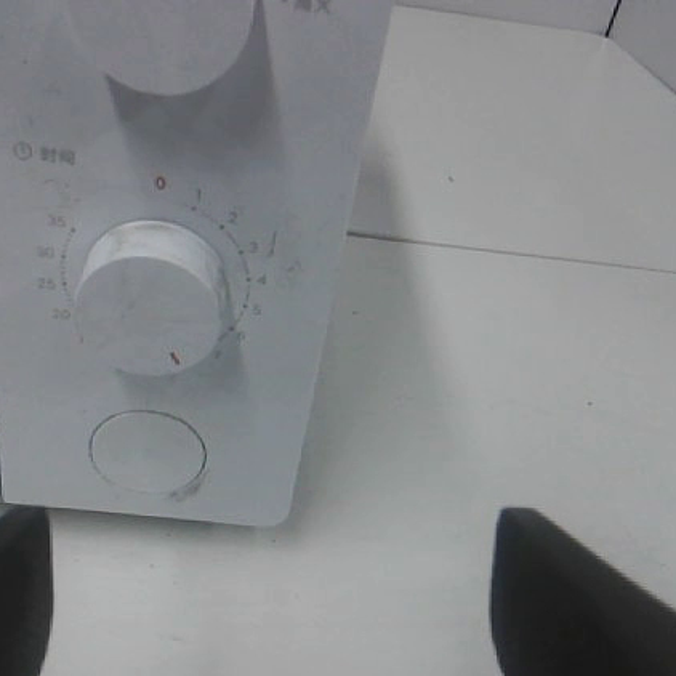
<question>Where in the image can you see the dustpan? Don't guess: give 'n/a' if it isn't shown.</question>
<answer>n/a</answer>
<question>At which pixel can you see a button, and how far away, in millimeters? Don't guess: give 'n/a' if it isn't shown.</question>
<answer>(148, 452), 247 mm</answer>
